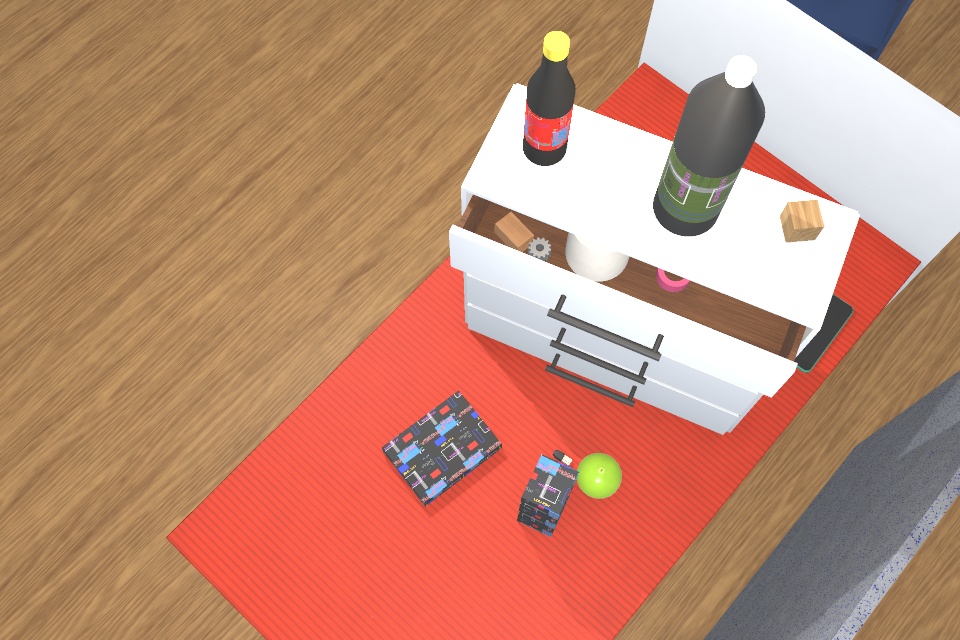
Q: distance from camera to the box located at 442,448? A rough figure will do.
A: The box located at 442,448 sits about 171 centimetres away.
Q: distance from camera to pixel 650,405? A rough figure will do.
A: Pixel 650,405 sits about 177 centimetres away.
Q: distance from camera to the bottle located at 549,104? A rough figure will do.
A: The bottle located at 549,104 sits about 124 centimetres away.
Q: distance from camera to pixel 545,118? A rough figure will do.
A: Pixel 545,118 sits about 127 centimetres away.
Q: distance from camera to the block located at 801,221? A rough figure will do.
A: The block located at 801,221 sits about 130 centimetres away.
